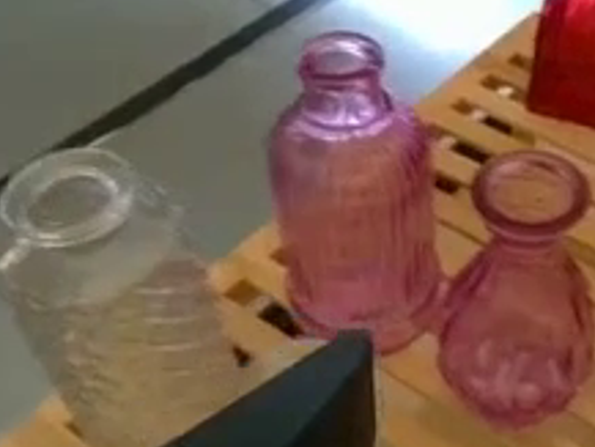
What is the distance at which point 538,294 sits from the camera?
0.289 metres

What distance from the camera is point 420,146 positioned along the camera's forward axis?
321 mm

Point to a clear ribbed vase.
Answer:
(108, 300)

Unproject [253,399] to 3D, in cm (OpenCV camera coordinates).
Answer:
(-0.4, 1.6, 8.5)

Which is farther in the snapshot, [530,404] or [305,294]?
[305,294]

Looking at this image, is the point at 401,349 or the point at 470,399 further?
the point at 401,349

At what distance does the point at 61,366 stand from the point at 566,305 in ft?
0.523

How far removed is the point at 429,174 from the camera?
1.093 ft

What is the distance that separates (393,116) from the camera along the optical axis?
0.311 meters

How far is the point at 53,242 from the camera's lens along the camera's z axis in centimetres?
25.5

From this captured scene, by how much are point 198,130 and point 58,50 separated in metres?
0.501

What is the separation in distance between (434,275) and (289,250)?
0.061 meters

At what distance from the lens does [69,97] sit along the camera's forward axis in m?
2.237

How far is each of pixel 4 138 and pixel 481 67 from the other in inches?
71.25

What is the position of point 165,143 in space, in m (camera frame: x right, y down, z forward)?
(-0.278, -0.178, 2.090)

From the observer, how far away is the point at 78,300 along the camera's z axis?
10.31 inches

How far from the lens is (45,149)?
211.3 centimetres

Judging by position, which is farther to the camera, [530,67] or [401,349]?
[530,67]
